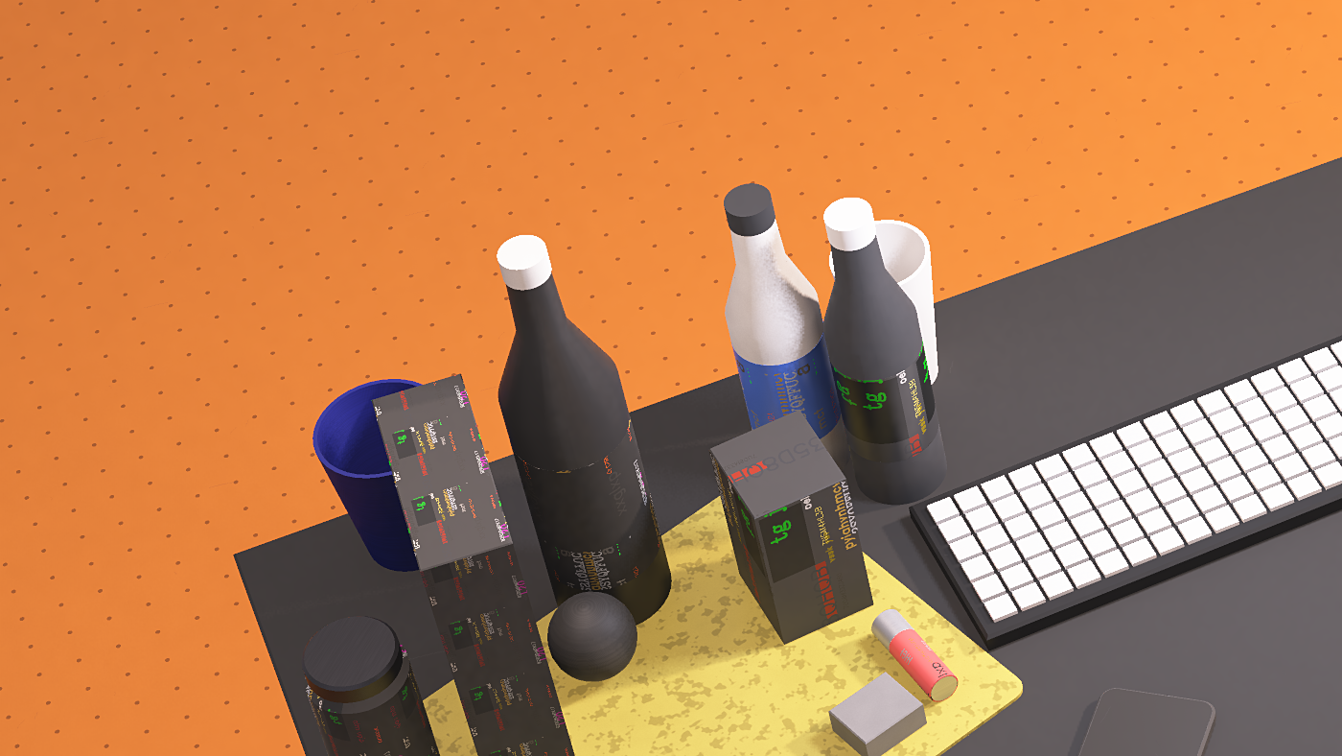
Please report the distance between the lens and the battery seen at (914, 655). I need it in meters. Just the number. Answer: 3.02
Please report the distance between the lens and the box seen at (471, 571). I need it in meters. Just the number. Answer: 2.89
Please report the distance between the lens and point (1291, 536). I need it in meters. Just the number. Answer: 3.07
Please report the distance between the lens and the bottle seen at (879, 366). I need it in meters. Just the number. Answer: 3.06
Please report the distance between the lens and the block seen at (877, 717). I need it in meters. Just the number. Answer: 2.99
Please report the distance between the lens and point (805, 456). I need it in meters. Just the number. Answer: 3.02
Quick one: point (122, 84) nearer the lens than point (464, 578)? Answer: no
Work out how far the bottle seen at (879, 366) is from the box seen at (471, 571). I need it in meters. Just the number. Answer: 0.32
